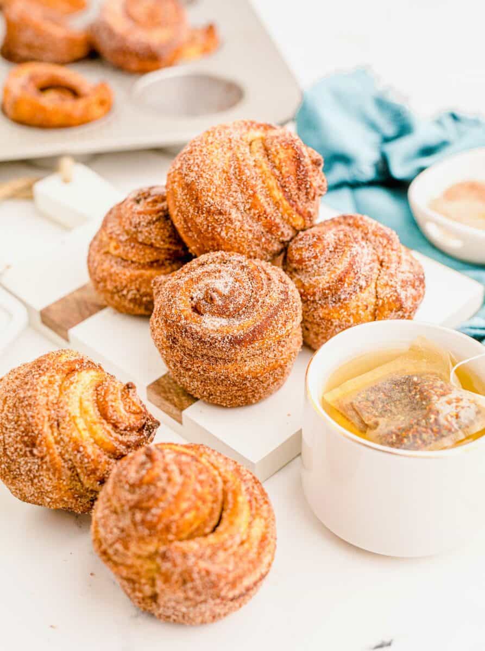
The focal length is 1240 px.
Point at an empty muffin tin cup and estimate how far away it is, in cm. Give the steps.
Pixel: (186, 94)
Opposite edges: (133, 91), (243, 95)
Apparent span = sqrt((243 - 133)**2 + (95 - 91)**2) = 110 px
Actual span ~ 7.2 cm
Distance from the camera = focal length * actual span / apparent span = 1240 * 7.2 / 110 = 81.2 cm
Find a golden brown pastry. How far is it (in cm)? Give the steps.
Pixel: (185, 531)
Opposite edges: (114, 469), (254, 593)
Apparent span = sqrt((254 - 114)**2 + (593 - 469)**2) = 187 px
Actual span ~ 7.1 cm
Distance from the camera = focal length * actual span / apparent span = 1240 * 7.1 / 187 = 47.1 cm
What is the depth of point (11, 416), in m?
0.504
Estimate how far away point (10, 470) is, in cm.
50.5
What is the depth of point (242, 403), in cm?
55.9
